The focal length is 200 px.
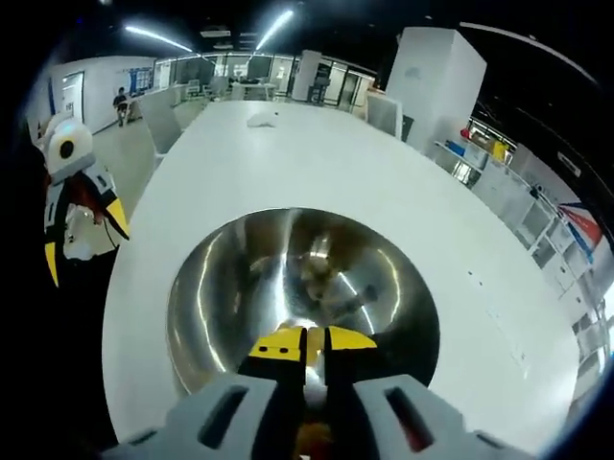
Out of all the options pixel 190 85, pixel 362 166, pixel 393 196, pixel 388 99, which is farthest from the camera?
pixel 190 85

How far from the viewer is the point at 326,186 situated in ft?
1.387

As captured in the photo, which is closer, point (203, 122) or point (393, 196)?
point (393, 196)

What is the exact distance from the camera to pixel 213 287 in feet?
0.447

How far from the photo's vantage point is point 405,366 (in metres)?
0.107

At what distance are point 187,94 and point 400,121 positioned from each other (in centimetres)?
669.9

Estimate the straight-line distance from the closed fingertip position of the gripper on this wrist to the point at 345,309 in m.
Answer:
0.040

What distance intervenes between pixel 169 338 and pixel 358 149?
2.455 ft

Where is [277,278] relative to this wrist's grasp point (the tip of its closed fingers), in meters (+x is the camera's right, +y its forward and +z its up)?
(-0.046, 0.049, 0.013)

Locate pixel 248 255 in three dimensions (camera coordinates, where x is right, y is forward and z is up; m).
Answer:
(-0.059, 0.169, -0.021)

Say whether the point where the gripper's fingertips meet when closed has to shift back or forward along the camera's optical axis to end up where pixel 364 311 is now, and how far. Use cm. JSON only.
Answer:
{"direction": "forward", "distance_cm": 2.8}

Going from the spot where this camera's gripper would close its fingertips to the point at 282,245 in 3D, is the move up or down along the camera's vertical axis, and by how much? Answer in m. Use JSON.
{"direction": "up", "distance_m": 0.042}

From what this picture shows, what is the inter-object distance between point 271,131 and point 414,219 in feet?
1.887

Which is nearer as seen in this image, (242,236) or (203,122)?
(242,236)

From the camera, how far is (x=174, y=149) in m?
0.445

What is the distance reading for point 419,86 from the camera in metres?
2.021

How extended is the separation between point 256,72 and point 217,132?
6212 mm

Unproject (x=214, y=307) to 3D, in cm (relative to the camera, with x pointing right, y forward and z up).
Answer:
(-7.6, 13.0, -5.7)

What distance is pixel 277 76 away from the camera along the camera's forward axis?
15.829 feet

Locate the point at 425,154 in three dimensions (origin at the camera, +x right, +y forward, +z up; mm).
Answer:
(1521, 2402, 1073)

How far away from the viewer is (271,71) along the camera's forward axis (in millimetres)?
4661

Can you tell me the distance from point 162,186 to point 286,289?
13.71 inches

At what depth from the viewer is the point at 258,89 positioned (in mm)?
4292

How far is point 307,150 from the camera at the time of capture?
569 millimetres

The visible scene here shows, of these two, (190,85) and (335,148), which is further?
(190,85)

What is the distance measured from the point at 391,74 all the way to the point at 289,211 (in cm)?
356.7

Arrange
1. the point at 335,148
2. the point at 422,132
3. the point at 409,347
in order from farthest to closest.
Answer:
the point at 422,132 > the point at 335,148 > the point at 409,347
